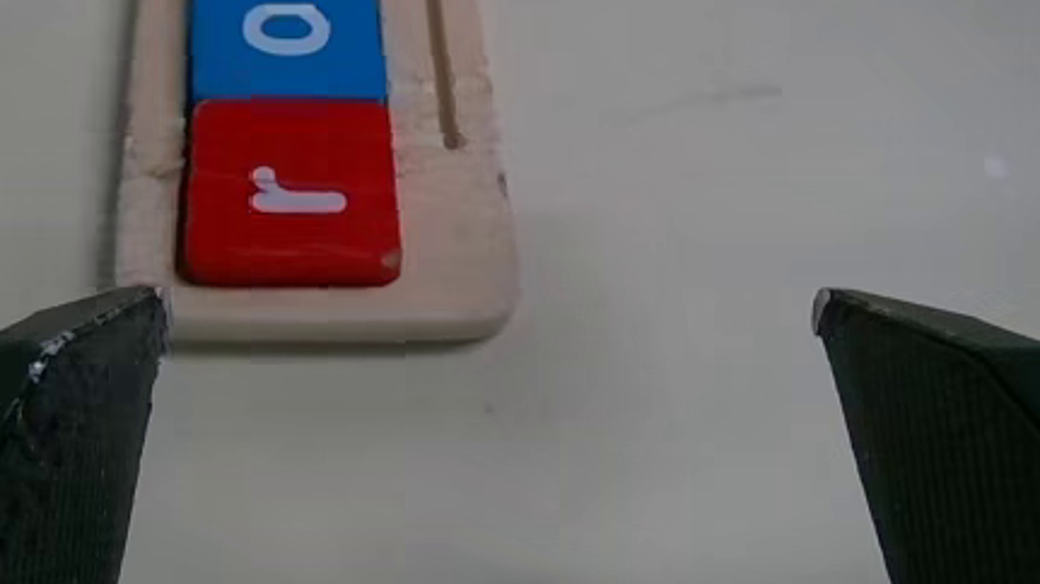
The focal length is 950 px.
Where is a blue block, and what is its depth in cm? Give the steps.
Position in the image: (278, 32)
Edges: (191, 33), (380, 33)
Span in pixels = 380 - 191 = 189 px
Real span ≈ 3.2 cm
Distance = focal length * real span / span in pixels = 950 * 3.2 / 189 = 16.1 cm
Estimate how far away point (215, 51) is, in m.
0.159
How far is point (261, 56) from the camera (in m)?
0.159
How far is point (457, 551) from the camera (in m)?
0.129
